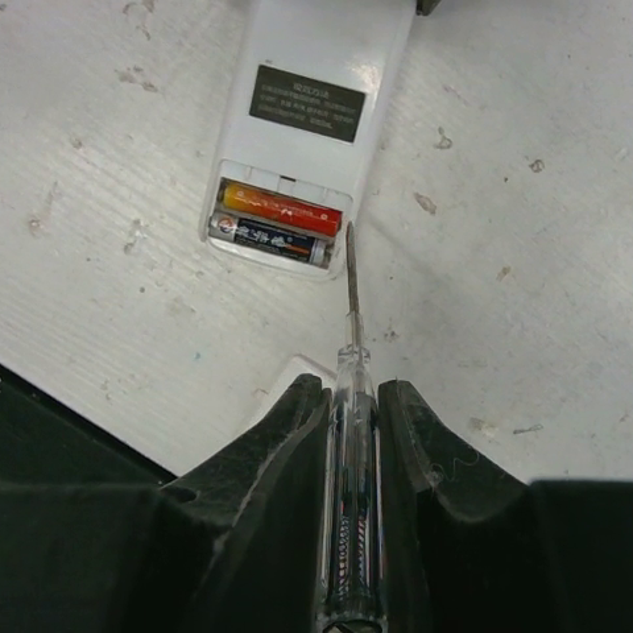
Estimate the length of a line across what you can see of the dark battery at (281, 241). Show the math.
True size ≈ 4.3 cm
Edge pixels: (210, 222), (324, 253)
Size in pixels = sqrt((324 - 210)^2 + (253 - 222)^2) = 118 px
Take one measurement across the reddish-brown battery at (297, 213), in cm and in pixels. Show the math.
True size ≈ 4.2 cm
Edge pixels: (223, 193), (339, 225)
Size in pixels = sqrt((339 - 223)^2 + (225 - 193)^2) = 120 px
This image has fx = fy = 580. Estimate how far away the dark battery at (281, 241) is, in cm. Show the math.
Distance from the camera = focal length * true size / size in pixels = 580 * 4.3 / 118 = 21.1 cm
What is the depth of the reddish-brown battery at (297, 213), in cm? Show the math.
Distance from the camera = focal length * true size / size in pixels = 580 * 4.2 / 120 = 20.3 cm
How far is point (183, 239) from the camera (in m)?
0.223
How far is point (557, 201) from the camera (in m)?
0.222
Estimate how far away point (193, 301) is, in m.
0.229
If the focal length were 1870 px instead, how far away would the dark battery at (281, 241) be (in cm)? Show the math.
Distance from the camera = focal length * true size / size in pixels = 1870 * 4.3 / 118 = 68.1 cm
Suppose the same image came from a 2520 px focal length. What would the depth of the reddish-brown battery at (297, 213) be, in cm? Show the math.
Distance from the camera = focal length * true size / size in pixels = 2520 * 4.2 / 120 = 88.2 cm
